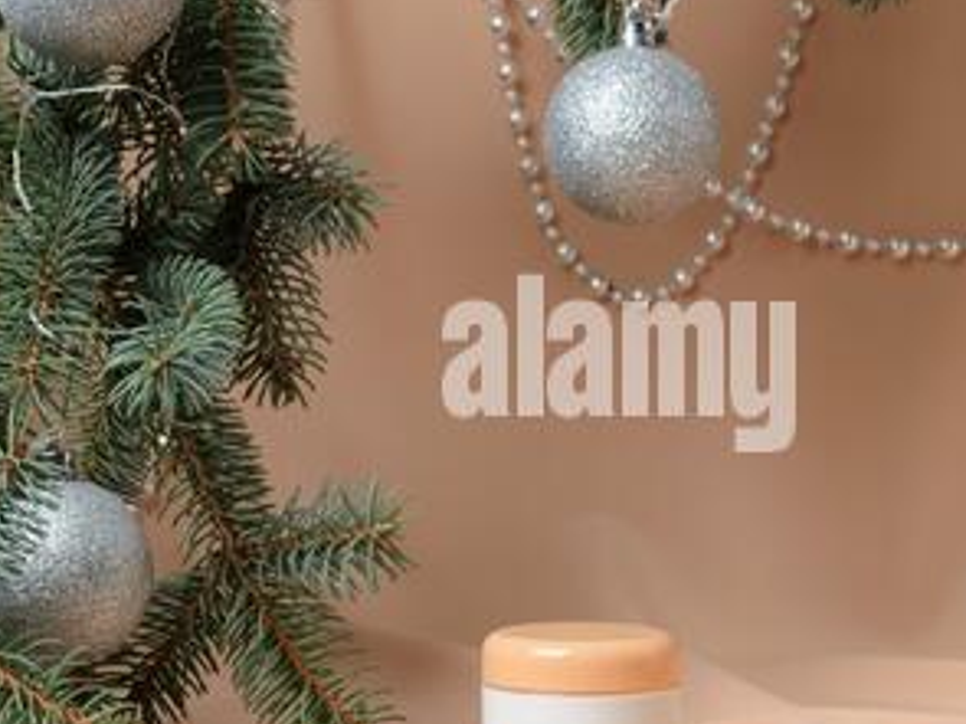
To fit around the hanging silver ornament near column 633, row 132, the fingers should spread 6.0 cm.
The real-world width of the silver glitter ornament ball near column 76, row 578 is close to 5.3 cm.
The z-distance from the camera to the silver glitter ornament ball near column 76, row 578 is 102.9 cm.
In the real world, the longest dimension of the orange jar lid is about 6.4 cm.
